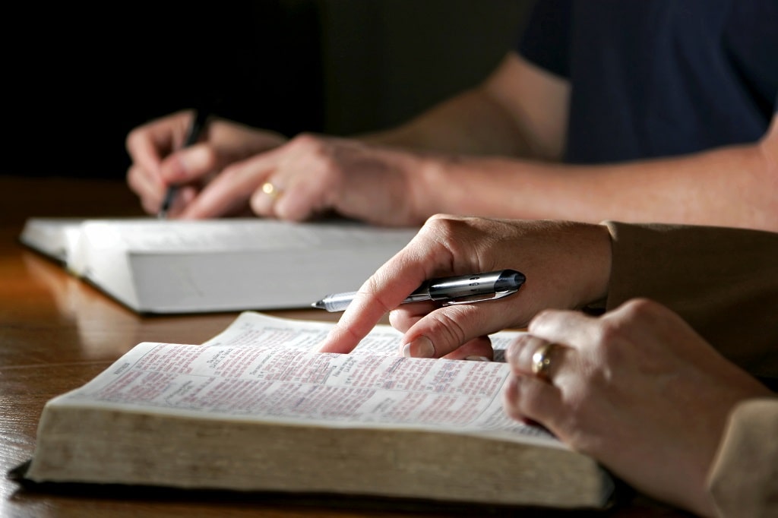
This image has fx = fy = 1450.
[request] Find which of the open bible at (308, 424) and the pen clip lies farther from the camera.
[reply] pen clip
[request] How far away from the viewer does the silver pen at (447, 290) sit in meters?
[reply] 0.817
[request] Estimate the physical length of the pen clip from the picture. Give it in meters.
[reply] 0.044
